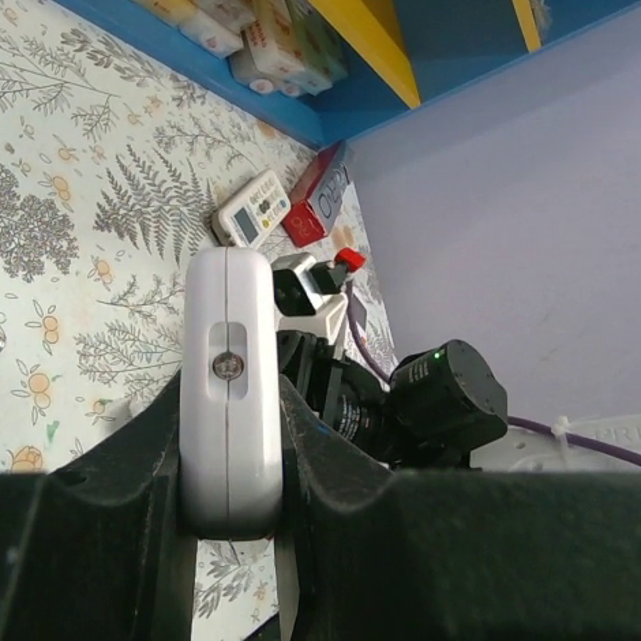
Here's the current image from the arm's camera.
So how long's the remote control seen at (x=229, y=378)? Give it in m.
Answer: 0.052
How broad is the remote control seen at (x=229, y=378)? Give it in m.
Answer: 0.017
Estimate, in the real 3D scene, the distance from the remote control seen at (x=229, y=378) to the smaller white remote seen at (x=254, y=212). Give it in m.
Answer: 0.415
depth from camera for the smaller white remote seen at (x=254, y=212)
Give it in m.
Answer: 0.493
